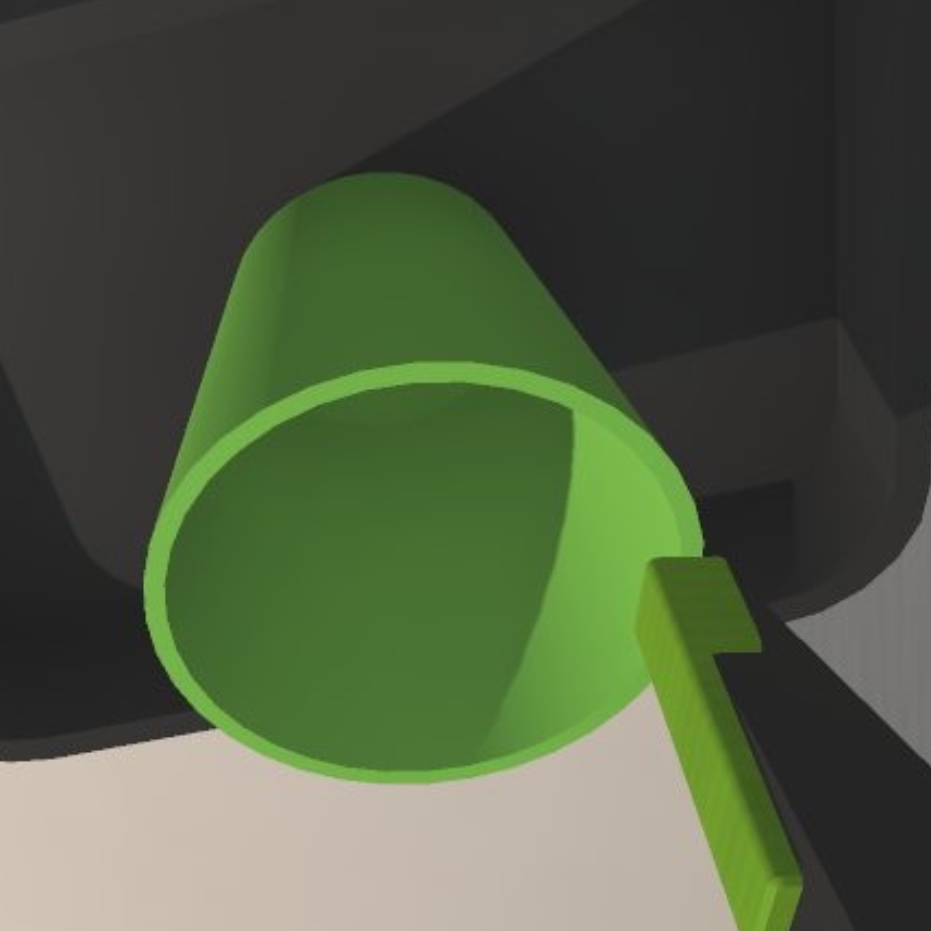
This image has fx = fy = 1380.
> Relative to where the hand is now, is the cup left or right?
right
> Relative to where the hand is now, is pixel 547,492 left or right?
right
> Relative to where the hand is now, is the tray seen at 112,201 left or right?
left
> Relative to where the hand is now, is pixel 851,59 left or right?
right
> From the tips of the fingers, how far forward along the approach axis is the tray? (Unit: centimetres) Round it. Write numbers in words.
fourteen centimetres
